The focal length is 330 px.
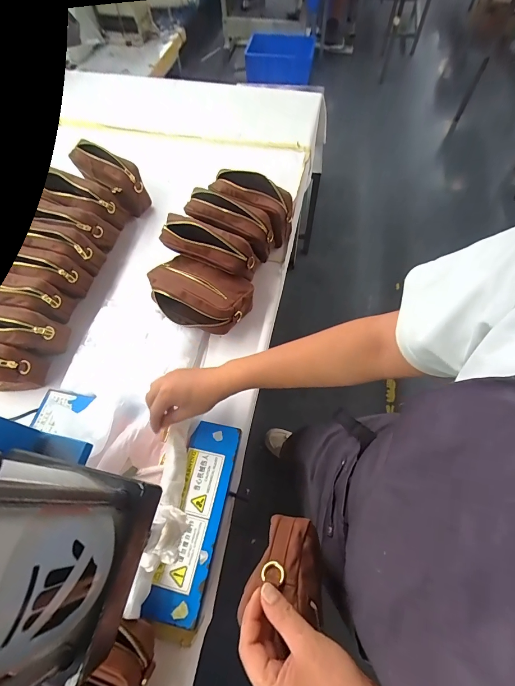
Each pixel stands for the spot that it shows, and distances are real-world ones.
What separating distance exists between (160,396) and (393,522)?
313mm

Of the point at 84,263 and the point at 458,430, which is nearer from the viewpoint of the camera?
the point at 458,430

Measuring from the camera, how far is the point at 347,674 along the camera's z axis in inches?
10.46

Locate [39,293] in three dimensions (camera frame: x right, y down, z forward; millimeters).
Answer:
(-386, -88, 580)

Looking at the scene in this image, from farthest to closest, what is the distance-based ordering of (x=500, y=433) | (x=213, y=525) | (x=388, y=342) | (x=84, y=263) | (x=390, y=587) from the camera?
(x=84, y=263) → (x=213, y=525) → (x=388, y=342) → (x=390, y=587) → (x=500, y=433)

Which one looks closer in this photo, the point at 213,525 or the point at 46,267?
the point at 213,525

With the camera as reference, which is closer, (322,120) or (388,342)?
(388,342)

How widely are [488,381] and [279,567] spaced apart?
0.912 ft

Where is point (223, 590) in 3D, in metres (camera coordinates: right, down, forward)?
(-0.114, 0.834, 1.100)

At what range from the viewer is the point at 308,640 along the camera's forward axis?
0.283 metres

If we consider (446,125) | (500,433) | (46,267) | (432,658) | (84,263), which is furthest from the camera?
(446,125)

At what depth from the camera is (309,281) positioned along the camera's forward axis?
202.1cm

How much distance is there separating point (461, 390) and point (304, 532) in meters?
0.255

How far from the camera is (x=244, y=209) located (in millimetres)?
629

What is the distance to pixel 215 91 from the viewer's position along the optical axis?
0.989 metres

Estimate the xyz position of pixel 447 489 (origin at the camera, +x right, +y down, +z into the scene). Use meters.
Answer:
(0.130, 0.100, 0.224)

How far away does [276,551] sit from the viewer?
354 millimetres

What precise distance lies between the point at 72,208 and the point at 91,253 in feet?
0.303

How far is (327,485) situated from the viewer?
0.545m

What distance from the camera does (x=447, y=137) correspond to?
2.096 m

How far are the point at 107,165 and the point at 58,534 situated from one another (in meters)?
0.777

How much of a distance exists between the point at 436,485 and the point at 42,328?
1.996ft

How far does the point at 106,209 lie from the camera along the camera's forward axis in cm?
69.9
